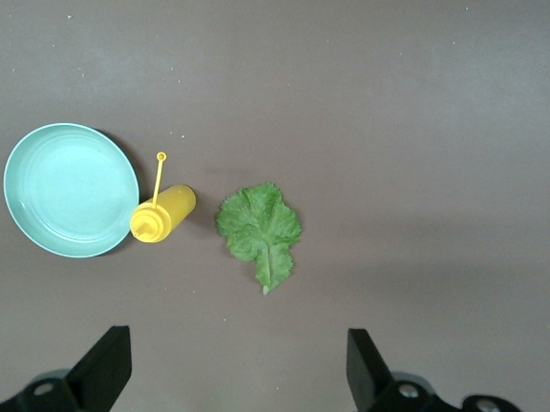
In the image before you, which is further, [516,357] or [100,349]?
[516,357]

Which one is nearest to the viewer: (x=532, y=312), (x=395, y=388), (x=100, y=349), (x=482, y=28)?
(x=395, y=388)

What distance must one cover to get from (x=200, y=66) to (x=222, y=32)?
0.176 ft

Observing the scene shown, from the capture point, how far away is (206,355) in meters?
0.607

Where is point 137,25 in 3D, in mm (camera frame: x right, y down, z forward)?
(-190, -251, 502)

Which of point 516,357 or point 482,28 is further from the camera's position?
point 516,357

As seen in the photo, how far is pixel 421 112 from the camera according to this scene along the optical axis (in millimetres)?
526

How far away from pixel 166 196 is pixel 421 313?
430 mm

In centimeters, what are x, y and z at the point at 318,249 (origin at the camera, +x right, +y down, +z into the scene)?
(6.6, 6.6, 56.8)

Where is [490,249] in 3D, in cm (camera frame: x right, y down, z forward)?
(32.8, 6.6, 56.7)

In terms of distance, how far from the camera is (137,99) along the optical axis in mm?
523

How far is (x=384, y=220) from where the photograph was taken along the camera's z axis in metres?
0.559

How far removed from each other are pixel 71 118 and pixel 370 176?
447 mm

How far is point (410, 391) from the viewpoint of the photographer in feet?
0.338

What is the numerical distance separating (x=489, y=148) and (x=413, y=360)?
352mm

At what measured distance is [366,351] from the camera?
0.420 ft

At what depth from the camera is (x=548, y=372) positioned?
1.996ft

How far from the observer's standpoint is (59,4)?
0.497 metres

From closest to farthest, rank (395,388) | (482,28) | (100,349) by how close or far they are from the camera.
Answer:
(395,388)
(100,349)
(482,28)

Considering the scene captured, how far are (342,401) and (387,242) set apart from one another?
0.284m

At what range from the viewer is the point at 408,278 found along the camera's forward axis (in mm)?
577

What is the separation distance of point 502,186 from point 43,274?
0.719 metres

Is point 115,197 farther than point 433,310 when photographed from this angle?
No
